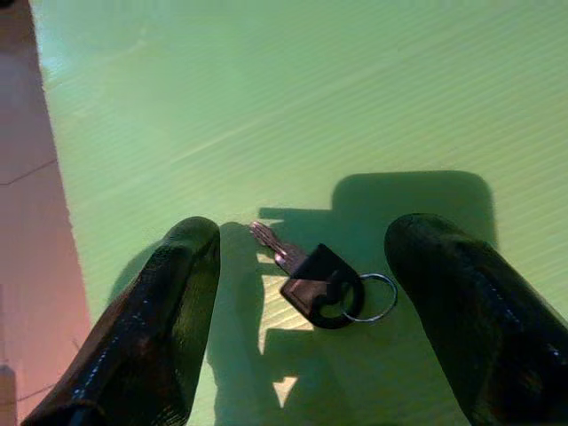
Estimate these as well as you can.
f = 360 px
Q1. please estimate depth for the surface at column 414, row 232
(A) 5.6cm
(B) 9.3cm
A1. B

Q2. Compute the depth of the key at column 307, row 274 in camera coordinates.
(A) 10.9cm
(B) 5.0cm
A2. A

Q3. How far is the key at column 307, row 274 to the surface at column 252, row 245?
(A) 9.7cm
(B) 1.1cm
(C) 2.2cm
(D) 4.6cm
A3. C

Q4. Tell me how far into the scene the surface at column 252, row 245 sits, measured from the camera.
(A) 20.5cm
(B) 12.0cm
(C) 7.0cm
A4. B

